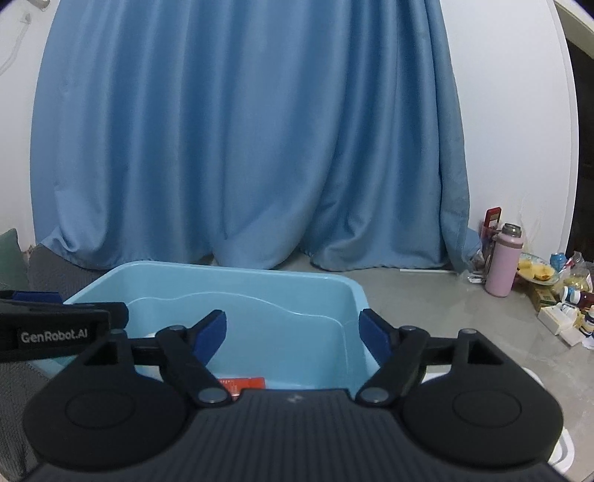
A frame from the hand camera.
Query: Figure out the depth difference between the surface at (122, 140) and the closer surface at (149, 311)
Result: approx. 350 millimetres
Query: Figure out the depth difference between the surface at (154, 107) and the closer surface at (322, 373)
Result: approx. 351 millimetres
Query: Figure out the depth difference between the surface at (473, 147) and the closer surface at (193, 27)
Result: approx. 117 millimetres
